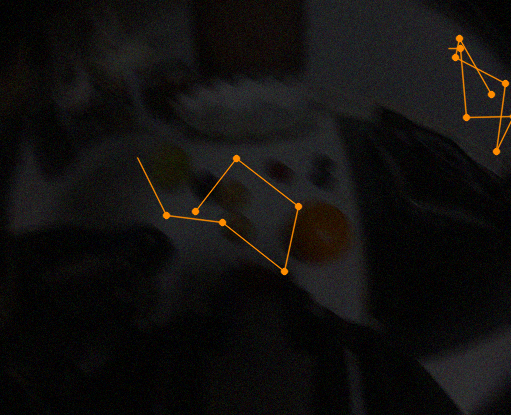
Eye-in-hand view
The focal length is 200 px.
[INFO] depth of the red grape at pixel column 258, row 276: 12 centimeters
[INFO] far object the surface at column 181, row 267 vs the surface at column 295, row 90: The surface at column 295, row 90
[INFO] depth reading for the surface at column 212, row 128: 25 centimeters
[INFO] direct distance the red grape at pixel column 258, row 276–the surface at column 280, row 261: 3 centimeters
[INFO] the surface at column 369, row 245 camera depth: 14 centimeters
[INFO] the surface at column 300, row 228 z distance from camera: 12 centimeters
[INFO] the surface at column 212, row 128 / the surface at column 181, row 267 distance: 20 centimeters
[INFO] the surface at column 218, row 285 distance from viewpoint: 13 centimeters
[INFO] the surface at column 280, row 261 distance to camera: 14 centimeters
